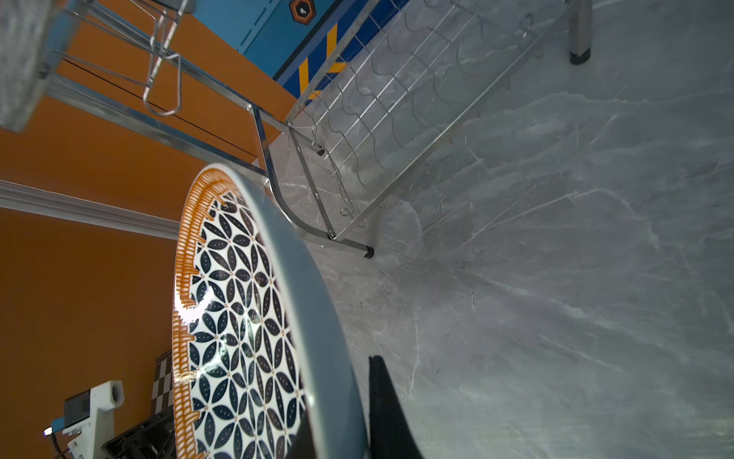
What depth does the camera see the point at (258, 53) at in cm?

Roughly 49.4 cm from the viewpoint.

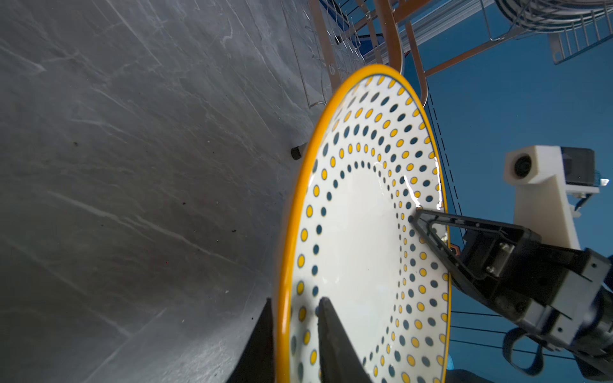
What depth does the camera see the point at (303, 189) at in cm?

Roughly 7.2 cm from the viewpoint.

